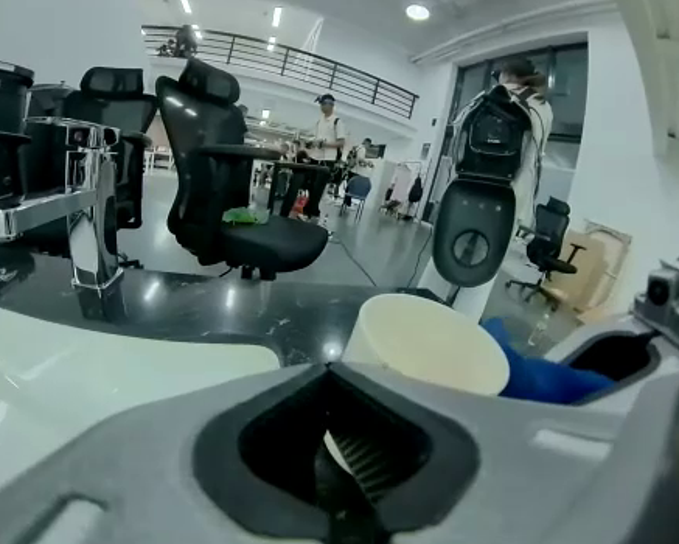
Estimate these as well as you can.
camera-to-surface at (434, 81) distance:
479 cm
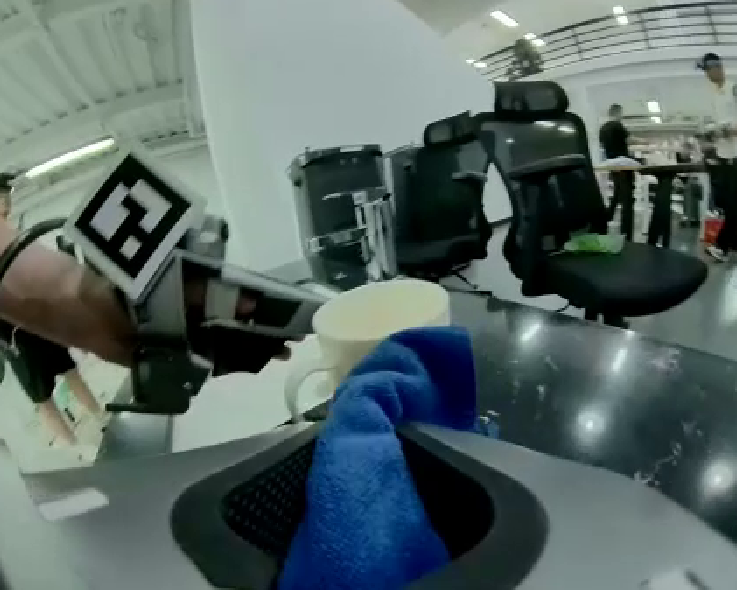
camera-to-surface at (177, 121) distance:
295 cm
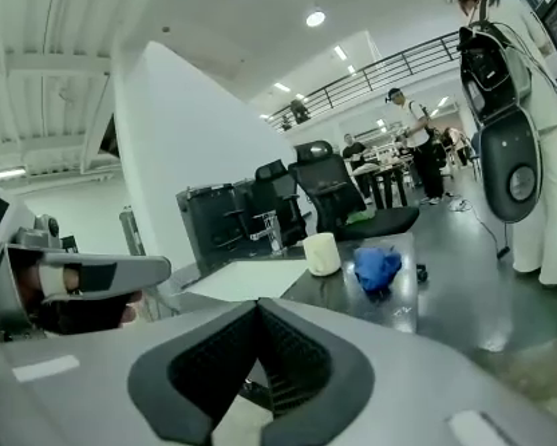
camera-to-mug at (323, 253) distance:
51 cm
